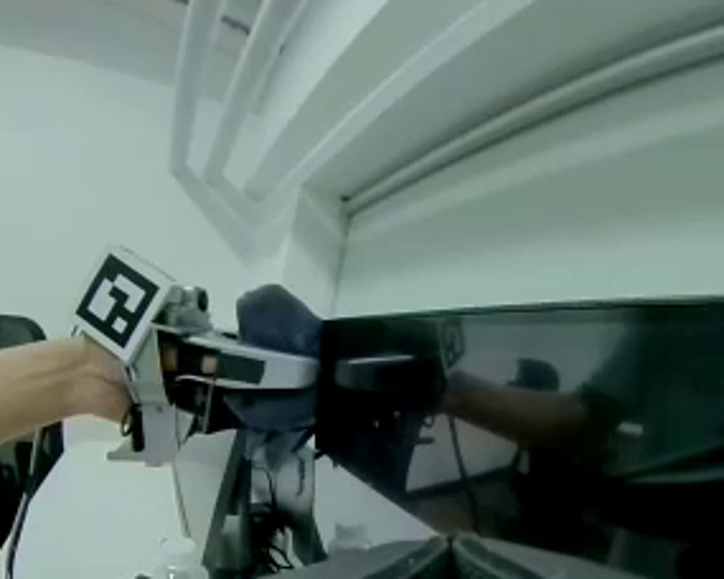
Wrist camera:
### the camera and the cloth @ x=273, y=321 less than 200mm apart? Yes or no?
No.

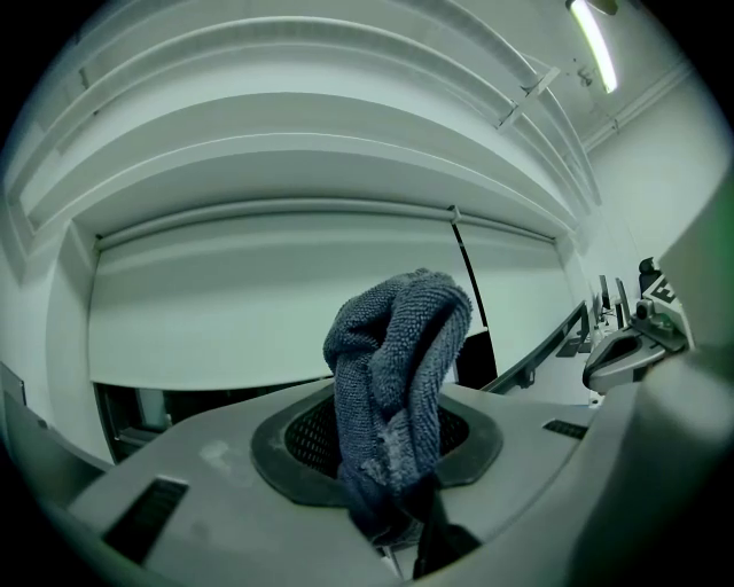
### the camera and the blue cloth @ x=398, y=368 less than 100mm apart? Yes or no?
Yes.

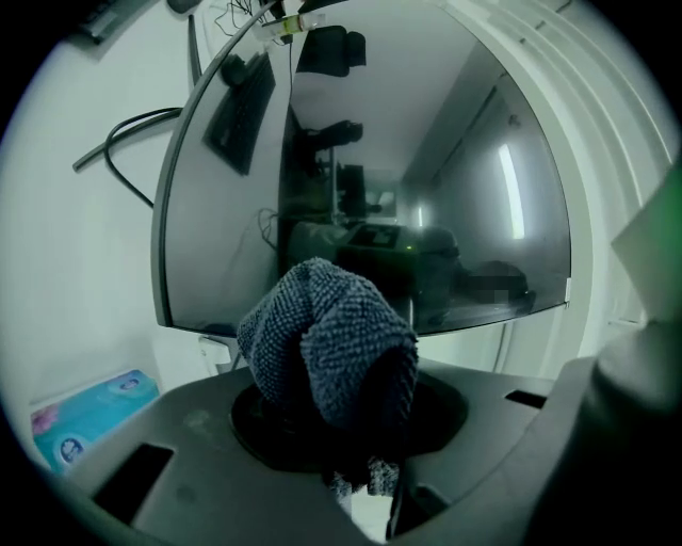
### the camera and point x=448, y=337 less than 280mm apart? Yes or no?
No.

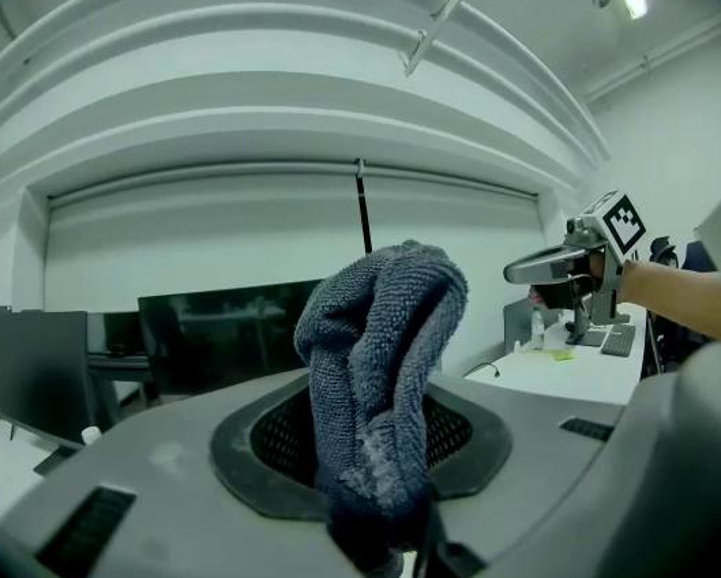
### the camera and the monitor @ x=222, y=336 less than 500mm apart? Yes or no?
Yes.

